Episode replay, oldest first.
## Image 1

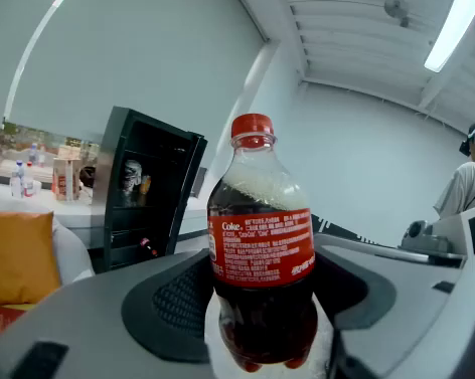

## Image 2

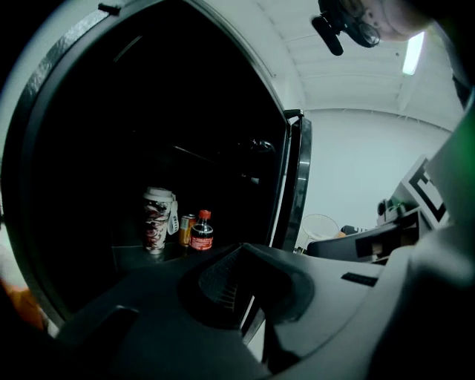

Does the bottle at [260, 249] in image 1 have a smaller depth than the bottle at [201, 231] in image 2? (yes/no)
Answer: Yes.
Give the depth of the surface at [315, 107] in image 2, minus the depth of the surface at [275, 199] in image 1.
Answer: 157.6 cm.
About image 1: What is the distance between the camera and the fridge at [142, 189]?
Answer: 90.5 cm.
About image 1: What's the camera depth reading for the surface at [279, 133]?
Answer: 227.2 cm.
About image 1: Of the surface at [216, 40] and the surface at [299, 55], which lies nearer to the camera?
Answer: The surface at [216, 40].
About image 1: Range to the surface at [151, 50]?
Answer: 74.9 cm.
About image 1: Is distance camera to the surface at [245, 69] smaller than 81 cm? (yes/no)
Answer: No.
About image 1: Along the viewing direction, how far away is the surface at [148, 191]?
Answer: 95.3 cm.
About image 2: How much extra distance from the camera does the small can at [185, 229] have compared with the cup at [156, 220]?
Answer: 9.3 cm.
